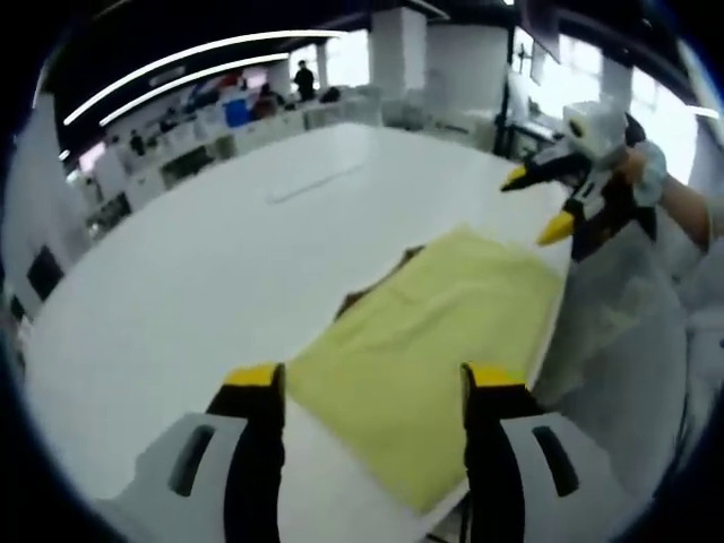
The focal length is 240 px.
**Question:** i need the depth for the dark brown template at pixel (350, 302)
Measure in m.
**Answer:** Roughly 0.294 metres from the viewpoint.

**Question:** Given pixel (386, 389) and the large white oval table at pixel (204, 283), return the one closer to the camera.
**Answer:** Going with pixel (386, 389).

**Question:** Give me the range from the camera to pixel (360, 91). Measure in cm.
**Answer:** The camera is 241.3 centimetres from pixel (360, 91).

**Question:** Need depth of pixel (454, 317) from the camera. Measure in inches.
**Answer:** The depth is 10.9 inches.

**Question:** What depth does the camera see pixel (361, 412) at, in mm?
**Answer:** It's 198 millimetres away.

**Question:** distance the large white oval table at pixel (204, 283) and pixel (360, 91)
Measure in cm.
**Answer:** Estimated: 302.5 centimetres.

